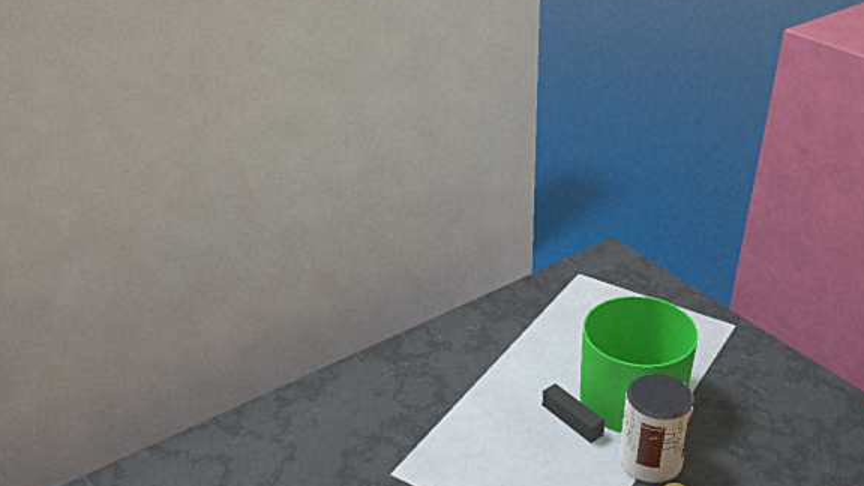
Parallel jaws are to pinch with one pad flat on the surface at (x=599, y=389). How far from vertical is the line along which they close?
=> 89 deg
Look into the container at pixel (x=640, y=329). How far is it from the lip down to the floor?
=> 110 mm
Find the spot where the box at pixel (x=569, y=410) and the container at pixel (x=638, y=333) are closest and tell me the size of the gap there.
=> 9 mm
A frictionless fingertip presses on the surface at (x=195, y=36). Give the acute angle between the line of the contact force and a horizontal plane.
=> 0 deg
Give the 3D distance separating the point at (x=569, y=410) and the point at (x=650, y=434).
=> 135 mm
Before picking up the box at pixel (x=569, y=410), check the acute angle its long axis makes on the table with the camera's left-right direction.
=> 53 deg
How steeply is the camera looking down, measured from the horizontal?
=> 33 deg
